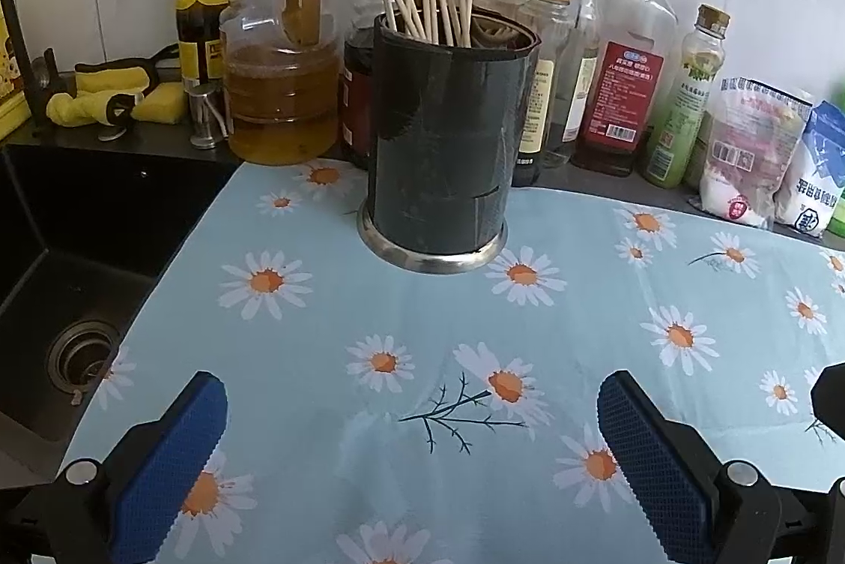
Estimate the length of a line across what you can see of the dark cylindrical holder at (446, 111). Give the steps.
True span ~ 9.4 cm
Edges: (372, 133), (517, 146)
Span in the image = sqrt((517 - 372)**2 + (146 - 133)**2) = 146 px
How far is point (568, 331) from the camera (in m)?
0.30
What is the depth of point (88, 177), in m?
0.45
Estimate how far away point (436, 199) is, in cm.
29.9
